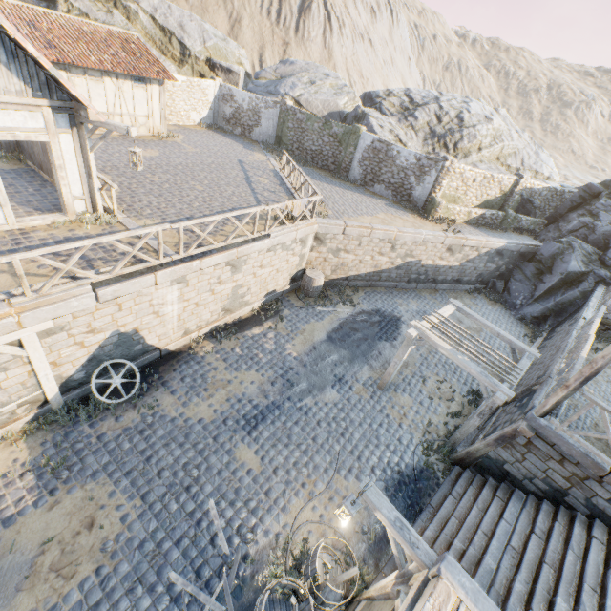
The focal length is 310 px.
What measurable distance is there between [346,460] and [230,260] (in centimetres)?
714

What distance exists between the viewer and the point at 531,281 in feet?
59.9

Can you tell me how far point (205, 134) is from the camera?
72.1 feet

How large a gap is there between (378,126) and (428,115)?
605cm

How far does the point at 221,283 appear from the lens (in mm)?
10594

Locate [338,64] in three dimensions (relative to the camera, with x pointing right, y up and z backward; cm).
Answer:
(468, 3427, -4344)

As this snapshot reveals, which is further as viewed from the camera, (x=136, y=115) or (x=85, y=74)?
(x=136, y=115)

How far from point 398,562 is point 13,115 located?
12.4 meters

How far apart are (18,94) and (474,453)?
14.6 metres

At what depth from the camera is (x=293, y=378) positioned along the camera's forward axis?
10.7m

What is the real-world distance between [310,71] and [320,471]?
30663 mm

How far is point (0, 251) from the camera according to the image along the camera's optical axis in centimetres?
744

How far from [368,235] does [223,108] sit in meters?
17.8

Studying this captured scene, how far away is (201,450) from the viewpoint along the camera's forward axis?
8.08 meters

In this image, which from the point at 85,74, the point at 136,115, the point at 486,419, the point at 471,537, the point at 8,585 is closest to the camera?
the point at 8,585

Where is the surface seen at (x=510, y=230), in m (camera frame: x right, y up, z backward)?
(13.73, 5.03, -20.48)

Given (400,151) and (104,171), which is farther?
(400,151)

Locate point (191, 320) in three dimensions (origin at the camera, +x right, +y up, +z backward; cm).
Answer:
(-389, -50, -1041)

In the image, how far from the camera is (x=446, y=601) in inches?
161

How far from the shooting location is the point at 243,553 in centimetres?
661

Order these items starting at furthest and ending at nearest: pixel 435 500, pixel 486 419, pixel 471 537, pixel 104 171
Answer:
pixel 104 171, pixel 486 419, pixel 435 500, pixel 471 537

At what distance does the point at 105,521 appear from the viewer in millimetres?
6492

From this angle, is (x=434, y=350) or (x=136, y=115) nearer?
(x=434, y=350)
